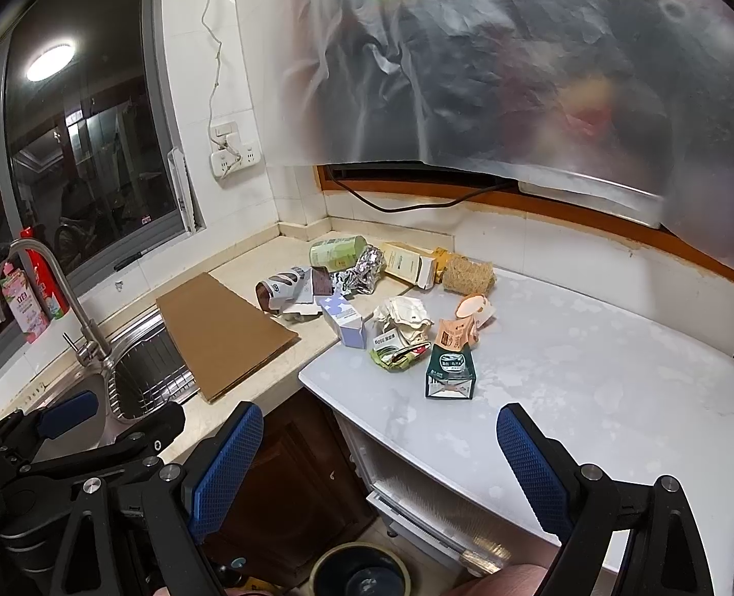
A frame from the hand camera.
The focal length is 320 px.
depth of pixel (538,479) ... 3 inches.
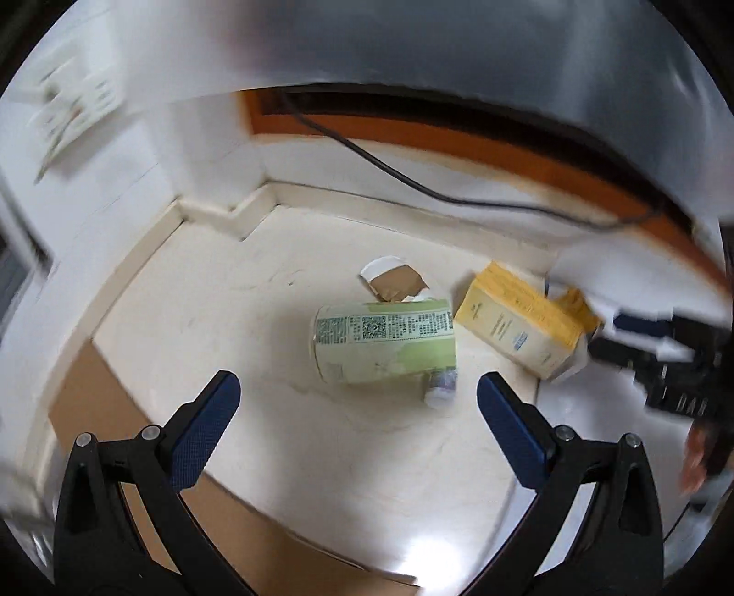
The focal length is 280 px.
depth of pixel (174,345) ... 11 inches.
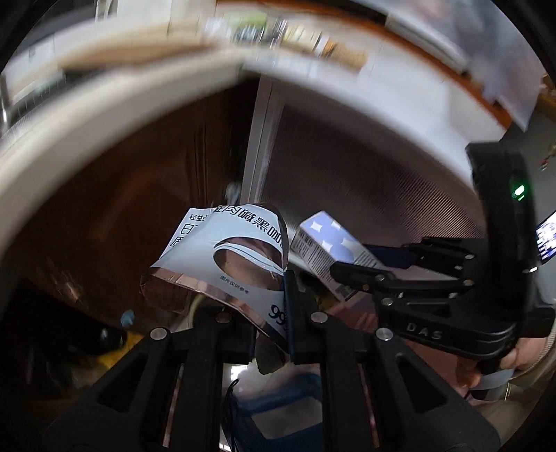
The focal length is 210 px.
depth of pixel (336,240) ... 7 inches.
